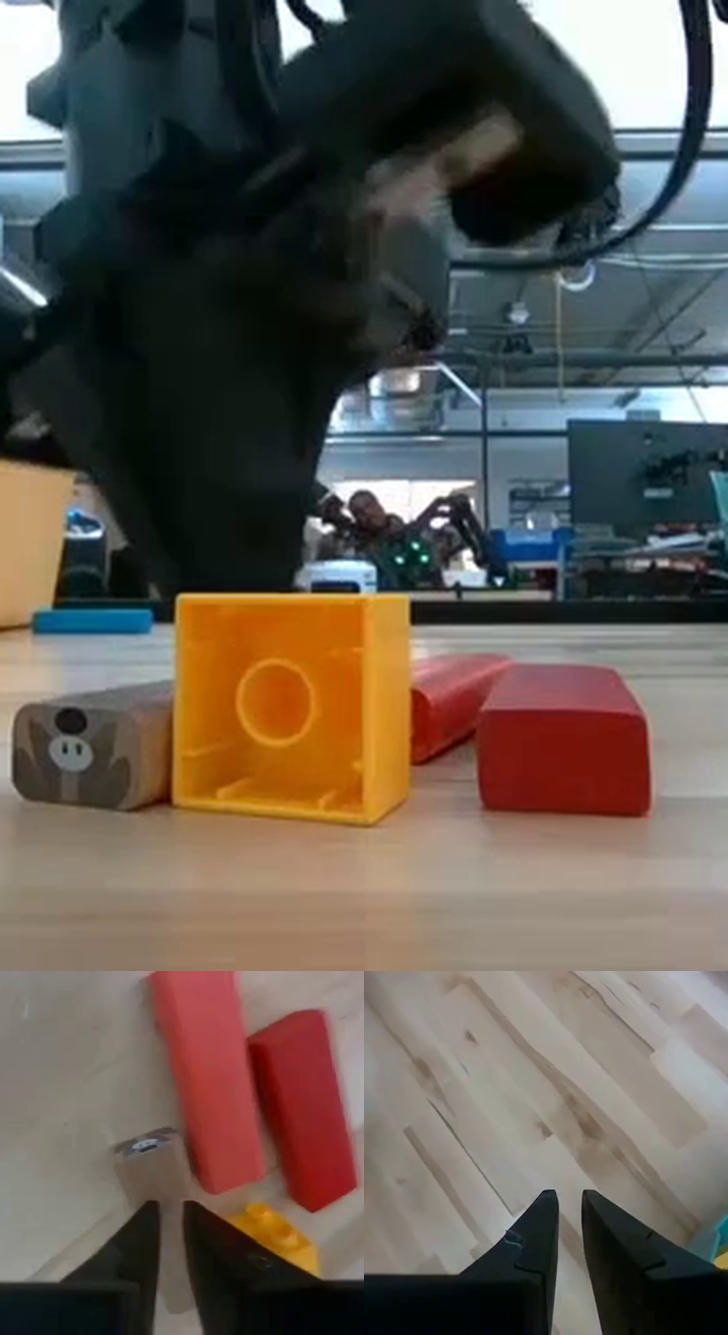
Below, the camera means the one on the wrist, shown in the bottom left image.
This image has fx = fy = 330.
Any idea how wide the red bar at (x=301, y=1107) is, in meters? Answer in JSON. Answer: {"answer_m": 0.028}
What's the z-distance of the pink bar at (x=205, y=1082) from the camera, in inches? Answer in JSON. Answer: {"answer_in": 3.9}
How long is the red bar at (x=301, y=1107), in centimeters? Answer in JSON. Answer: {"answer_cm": 7.5}
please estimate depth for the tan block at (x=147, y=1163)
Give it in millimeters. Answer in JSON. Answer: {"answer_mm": 109}
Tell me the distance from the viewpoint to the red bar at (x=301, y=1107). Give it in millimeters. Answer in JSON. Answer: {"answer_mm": 116}
